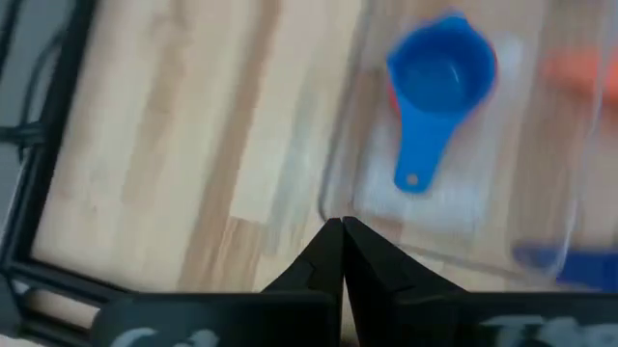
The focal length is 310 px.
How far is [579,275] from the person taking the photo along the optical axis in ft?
0.898

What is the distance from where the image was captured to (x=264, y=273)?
12.64 inches

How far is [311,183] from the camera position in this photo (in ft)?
1.054

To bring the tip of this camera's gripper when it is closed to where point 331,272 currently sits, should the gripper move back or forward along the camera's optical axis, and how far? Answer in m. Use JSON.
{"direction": "back", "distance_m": 0.042}

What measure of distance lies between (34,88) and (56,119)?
0.152ft

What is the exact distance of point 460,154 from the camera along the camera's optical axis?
30.0 centimetres

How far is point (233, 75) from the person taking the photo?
0.345 meters

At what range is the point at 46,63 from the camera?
36.6cm

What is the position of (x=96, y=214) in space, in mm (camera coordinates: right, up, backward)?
(-248, -43, -356)

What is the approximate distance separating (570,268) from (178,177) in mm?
392

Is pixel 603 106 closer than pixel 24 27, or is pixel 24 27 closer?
pixel 603 106

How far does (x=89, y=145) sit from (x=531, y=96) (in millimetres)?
477

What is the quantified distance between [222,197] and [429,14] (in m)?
0.286

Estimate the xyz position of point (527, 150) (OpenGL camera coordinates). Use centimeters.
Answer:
(20.2, 2.4, -29.1)

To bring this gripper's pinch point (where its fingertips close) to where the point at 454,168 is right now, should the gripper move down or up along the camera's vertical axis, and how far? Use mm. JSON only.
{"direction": "up", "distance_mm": 27}

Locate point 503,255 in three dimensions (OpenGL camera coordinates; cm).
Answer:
(17.7, -7.3, -28.6)

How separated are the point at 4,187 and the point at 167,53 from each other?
24.3 centimetres

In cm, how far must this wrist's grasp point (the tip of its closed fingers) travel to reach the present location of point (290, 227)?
21.6

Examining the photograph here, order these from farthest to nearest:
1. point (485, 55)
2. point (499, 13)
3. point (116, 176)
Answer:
1. point (116, 176)
2. point (499, 13)
3. point (485, 55)

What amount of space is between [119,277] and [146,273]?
3.4 cm

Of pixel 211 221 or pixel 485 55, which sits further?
pixel 211 221

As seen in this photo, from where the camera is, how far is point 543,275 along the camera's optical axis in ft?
0.914

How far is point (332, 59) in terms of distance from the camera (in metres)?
0.329

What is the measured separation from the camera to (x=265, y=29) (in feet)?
1.128

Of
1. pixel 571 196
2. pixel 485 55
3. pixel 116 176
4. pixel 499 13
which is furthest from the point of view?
pixel 116 176

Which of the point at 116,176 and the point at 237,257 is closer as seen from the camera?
the point at 237,257

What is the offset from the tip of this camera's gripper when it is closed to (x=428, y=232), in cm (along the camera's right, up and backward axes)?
(10.1, -3.5, -18.9)
